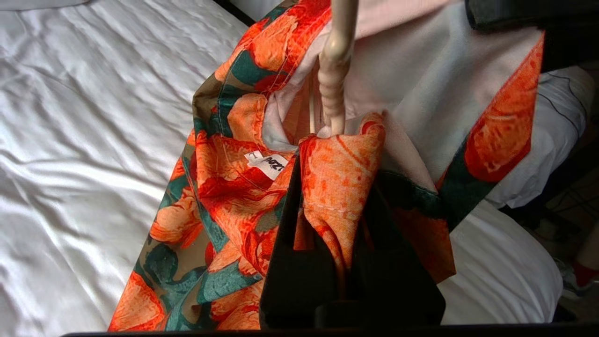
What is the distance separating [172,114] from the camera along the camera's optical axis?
19.22 inches

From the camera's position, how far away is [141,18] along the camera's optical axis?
675mm

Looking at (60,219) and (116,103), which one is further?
(116,103)

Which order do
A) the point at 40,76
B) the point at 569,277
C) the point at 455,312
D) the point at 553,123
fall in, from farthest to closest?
the point at 569,277 → the point at 553,123 → the point at 40,76 → the point at 455,312

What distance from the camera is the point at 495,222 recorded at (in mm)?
493

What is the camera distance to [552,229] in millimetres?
1414

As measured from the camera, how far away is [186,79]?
1.843 ft

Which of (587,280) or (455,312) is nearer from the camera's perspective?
(455,312)

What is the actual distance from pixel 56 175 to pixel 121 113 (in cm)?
13.8

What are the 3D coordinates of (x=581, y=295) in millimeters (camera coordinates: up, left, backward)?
(-441, -1007, -1062)

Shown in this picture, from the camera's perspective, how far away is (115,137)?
16.75 inches

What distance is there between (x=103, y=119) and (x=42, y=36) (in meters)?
0.26

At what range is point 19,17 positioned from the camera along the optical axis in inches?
22.07

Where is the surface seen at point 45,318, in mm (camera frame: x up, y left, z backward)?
(-131, 226, -268)

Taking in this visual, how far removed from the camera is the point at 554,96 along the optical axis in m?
1.01

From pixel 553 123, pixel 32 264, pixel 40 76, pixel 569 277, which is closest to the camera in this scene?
pixel 32 264

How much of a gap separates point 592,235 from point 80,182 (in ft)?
4.90

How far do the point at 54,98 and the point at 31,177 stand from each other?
15.4cm

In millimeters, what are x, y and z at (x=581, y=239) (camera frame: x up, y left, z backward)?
(-310, -1298, -1365)

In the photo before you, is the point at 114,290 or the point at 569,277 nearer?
the point at 114,290

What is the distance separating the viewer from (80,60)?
1.716 ft

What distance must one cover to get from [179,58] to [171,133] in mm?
229

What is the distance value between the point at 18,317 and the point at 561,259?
5.755 feet
